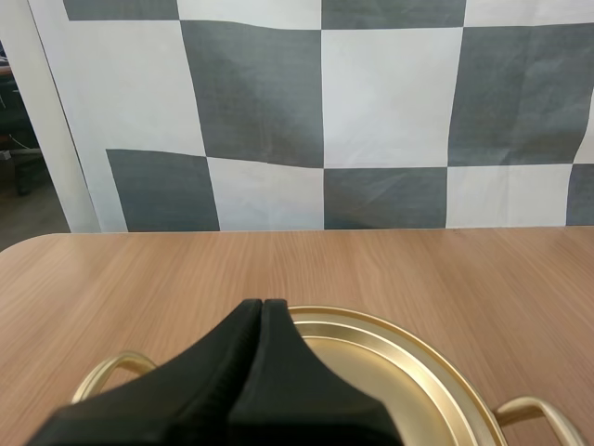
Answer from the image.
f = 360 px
distance between the surface at (32, 54) and the surface at (546, 313) - 62.9 cm
the surface at (65, 62)–the surface at (223, 45) distance - 20.9 cm
sensor-to-surface at (223, 45) distance - 41.1 cm
